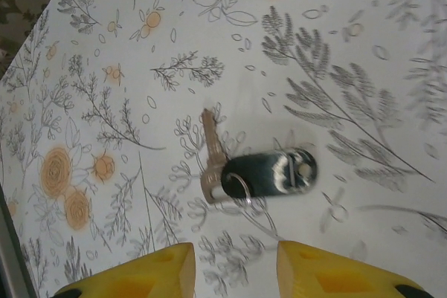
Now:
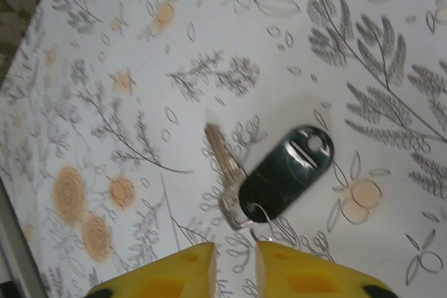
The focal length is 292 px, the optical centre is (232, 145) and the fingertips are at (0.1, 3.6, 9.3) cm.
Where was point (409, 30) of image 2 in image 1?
[331, 40]
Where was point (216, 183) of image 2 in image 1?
[183, 157]
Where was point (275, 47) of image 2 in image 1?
[237, 49]
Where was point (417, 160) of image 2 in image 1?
[333, 135]
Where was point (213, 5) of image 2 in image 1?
[192, 15]
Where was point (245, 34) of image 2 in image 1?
[215, 39]
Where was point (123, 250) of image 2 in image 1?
[100, 218]
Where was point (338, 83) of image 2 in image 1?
[281, 78]
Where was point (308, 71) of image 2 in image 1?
[260, 68]
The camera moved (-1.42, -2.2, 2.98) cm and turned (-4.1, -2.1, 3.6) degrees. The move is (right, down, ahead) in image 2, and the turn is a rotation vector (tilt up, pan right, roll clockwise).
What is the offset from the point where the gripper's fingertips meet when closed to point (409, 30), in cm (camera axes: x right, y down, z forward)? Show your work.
Same point in image 1: (331, 40)
Lens distortion: small
Without the rotation = (331, 40) rotated by (4.1, 2.1, -3.6) degrees = (338, 7)
Shift in x = 338 − 409 = -71 px
Pixels from centre = 338 − 232 = 106 px
Depth = (focal length × move right − pixels from centre × move ahead) / shift = (292 × (-1.42) − 106 × 2.98) / (-71) = (-414.64 − 315.88) / (-71) = -730.52 / (-71) = 10.3 cm
Right of the camera = (x − centre x) × depth / focal length = (409 − 232) × 10.3 / 292 = 6.2 cm
Down from the camera = (y − centre y) × depth / focal length = (30 − 145) × 10.3 / 292 = -4.1 cm
Offset = (right, down, depth) − fingertips = (6.2, -4.1, 10.3) − (0.1, 3.6, 9.3) = (6.1, -7.7, 1.0) cm
Would the fingertips close on that exact spot? no
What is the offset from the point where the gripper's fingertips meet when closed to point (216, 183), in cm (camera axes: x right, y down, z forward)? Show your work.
Same point in image 1: (183, 157)
Lens distortion: small
Without the rotation = (183, 157) rotated by (4.1, 2.1, -3.6) degrees = (194, 139)
Shift in y = 139 − 183 = -44 px
Pixels from centre = 139 − 145 = -6 px
Depth = (focal length × move down − pixels from centre × move ahead) / shift = (292 × (-2.2) − (-6) × 2.98) / (-44) = (-642.4 − (-17.88)) / (-44) = -624.52 / (-44) = 14.2 cm
Right of the camera = (x − centre x) × depth / focal length = (216 − 232) × 14.2 / 292 = -0.8 cm
Down from the camera = (y − centre y) × depth / focal length = (183 − 145) × 14.2 / 292 = 1.8 cm
Offset = (right, down, depth) − fingertips = (-0.8, 1.8, 14.2) − (0.1, 3.6, 9.3) = (-0.9, -1.8, 4.9) cm
Would the fingertips close on that exact spot? no
